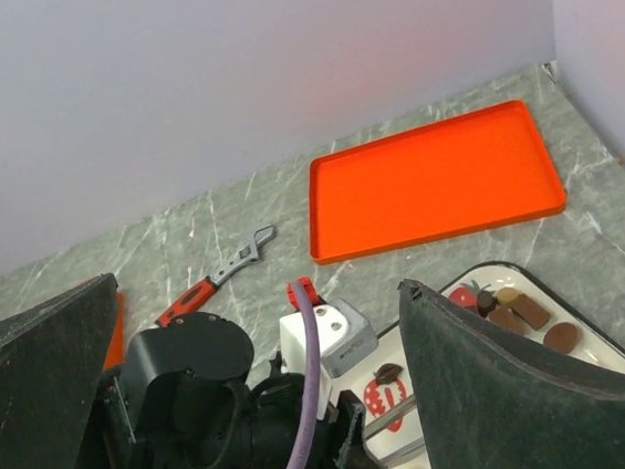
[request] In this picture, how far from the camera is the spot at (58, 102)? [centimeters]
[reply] 70.7 cm
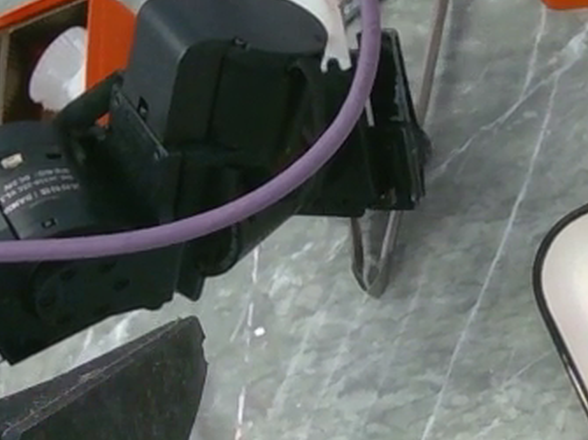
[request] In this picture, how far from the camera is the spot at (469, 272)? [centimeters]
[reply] 46.1 cm
